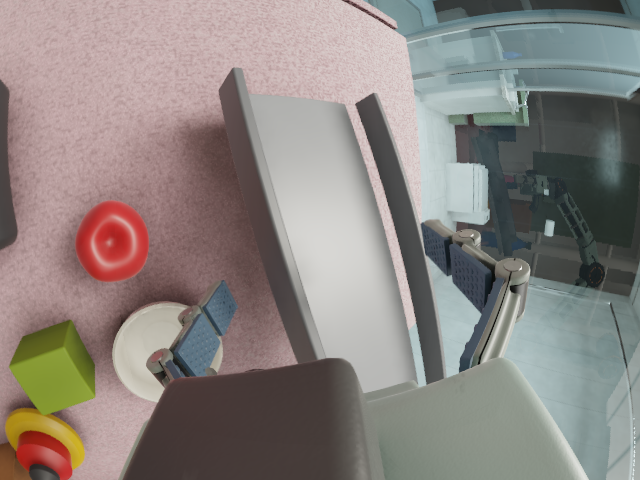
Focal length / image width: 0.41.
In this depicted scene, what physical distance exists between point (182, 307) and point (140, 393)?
91mm

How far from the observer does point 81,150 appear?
5.28 inches

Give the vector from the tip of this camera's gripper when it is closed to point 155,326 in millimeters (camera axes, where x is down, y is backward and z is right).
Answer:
(58, -21, -149)

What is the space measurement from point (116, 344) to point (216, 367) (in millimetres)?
94

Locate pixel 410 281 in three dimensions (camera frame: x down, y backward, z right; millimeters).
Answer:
(43, -259, 95)

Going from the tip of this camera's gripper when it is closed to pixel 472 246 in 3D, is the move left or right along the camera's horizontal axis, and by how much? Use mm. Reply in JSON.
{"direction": "right", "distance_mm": 74}

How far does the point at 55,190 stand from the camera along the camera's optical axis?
0.124 m

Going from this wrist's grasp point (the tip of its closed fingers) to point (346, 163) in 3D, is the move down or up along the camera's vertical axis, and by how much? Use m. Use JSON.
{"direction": "up", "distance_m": 0.092}

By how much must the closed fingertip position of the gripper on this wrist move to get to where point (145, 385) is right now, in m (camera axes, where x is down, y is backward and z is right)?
(0.110, 0.002, -0.157)

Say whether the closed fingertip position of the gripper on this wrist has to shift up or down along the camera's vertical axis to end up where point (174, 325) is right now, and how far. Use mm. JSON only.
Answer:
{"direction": "down", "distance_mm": 60}

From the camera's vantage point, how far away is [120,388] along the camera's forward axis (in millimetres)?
171

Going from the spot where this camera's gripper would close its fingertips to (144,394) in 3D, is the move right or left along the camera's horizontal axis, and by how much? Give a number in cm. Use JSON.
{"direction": "left", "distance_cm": 15.2}

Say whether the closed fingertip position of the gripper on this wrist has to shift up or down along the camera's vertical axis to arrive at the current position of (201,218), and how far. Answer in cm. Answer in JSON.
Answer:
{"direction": "up", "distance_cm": 3.8}

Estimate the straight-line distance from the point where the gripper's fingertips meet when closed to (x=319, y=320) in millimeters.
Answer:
51

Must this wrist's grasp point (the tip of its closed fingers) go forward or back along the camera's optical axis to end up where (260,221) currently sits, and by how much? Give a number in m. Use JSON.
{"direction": "back", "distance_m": 0.022}

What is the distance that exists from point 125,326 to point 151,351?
0.058 meters

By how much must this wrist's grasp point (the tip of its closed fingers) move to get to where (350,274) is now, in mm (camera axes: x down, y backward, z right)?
(11, -53, 24)

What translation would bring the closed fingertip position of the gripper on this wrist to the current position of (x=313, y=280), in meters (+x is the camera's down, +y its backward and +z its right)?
(0.012, -0.027, -0.007)

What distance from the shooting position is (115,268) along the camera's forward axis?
128mm

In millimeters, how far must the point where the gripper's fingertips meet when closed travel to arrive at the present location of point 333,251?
46
